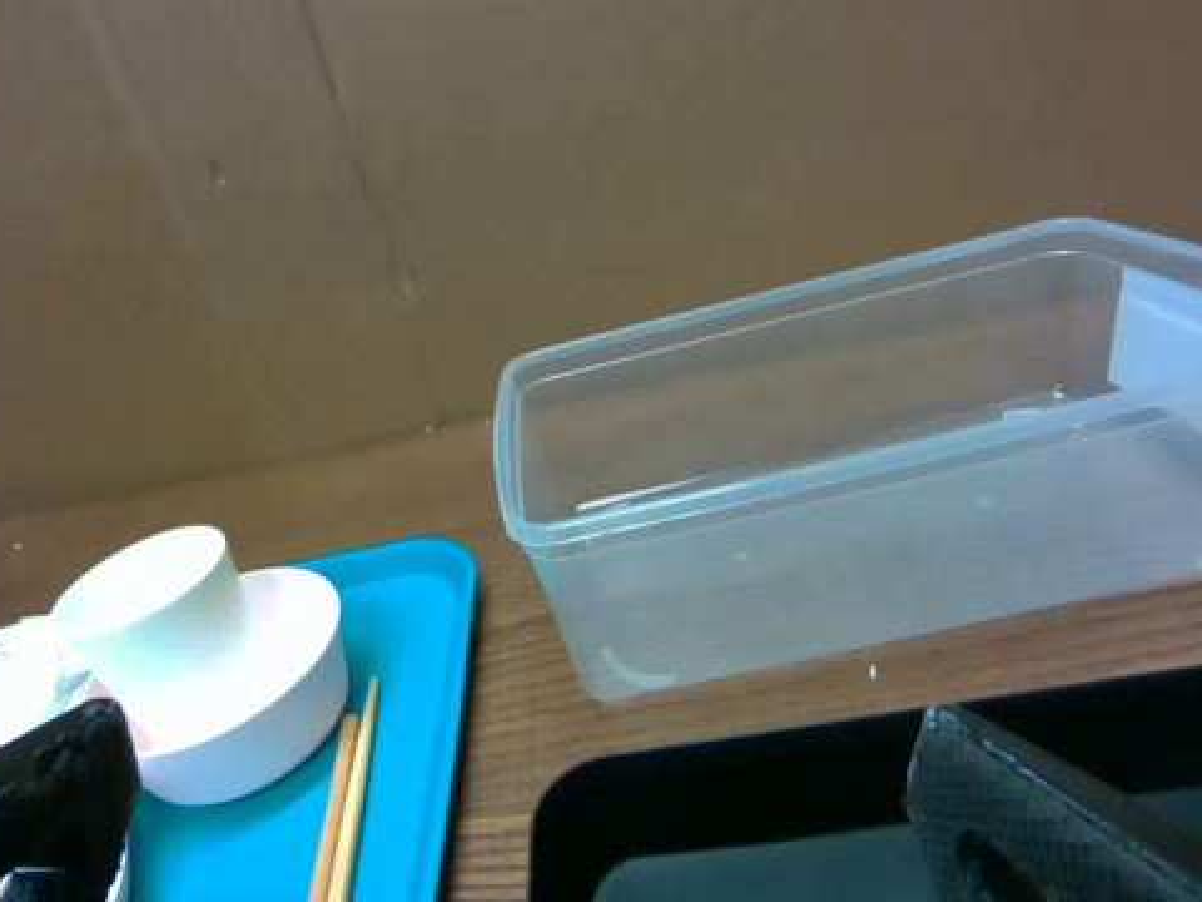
Tell me whether the teal tray at column 229, row 850 needs to go down or up in the image to reach the white cup at column 151, row 615. up
Is the white cup at column 151, row 615 more than 2.1 inches wide? Yes.
Right or left: which way would the teal tray at column 229, row 850 need to move to be horizontally centred in the frame? right
